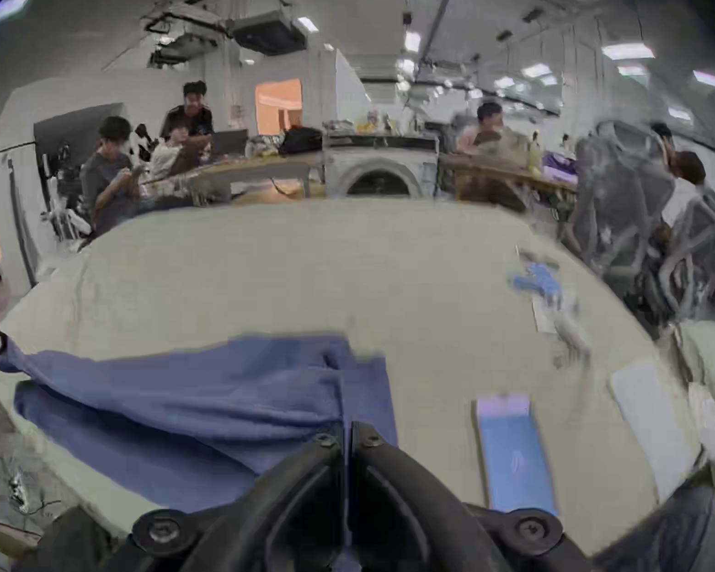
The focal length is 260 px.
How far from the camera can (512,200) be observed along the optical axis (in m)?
1.764

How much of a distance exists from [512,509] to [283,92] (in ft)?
22.630

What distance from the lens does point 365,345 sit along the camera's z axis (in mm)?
325

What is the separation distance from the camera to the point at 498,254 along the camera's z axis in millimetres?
578

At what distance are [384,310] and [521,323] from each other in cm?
22.4

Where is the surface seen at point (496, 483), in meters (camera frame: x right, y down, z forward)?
(0.128, 0.171, 0.164)

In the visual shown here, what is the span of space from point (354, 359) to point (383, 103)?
8.078 metres

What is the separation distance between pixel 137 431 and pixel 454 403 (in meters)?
0.343

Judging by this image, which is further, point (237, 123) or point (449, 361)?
point (237, 123)

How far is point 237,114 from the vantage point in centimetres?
484.4

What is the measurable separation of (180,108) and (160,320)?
2241 millimetres

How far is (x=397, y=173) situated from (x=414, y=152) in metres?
0.147

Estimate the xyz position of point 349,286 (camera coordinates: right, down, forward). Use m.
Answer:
(-0.013, 0.001, 0.444)

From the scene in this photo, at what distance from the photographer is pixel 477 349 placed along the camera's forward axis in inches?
12.50

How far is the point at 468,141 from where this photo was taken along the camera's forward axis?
175.8 cm

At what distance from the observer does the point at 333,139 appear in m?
1.224

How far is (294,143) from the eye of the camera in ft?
3.934

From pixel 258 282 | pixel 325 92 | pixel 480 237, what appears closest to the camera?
pixel 258 282

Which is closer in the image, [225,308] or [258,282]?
[225,308]

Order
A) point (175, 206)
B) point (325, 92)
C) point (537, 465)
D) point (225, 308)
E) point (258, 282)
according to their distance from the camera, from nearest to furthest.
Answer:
1. point (537, 465)
2. point (225, 308)
3. point (258, 282)
4. point (175, 206)
5. point (325, 92)

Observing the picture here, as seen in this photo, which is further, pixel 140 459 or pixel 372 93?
pixel 372 93

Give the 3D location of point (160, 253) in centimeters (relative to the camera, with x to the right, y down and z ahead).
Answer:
(-56.6, -10.7, 60.7)

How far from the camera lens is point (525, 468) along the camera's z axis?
0.559 feet
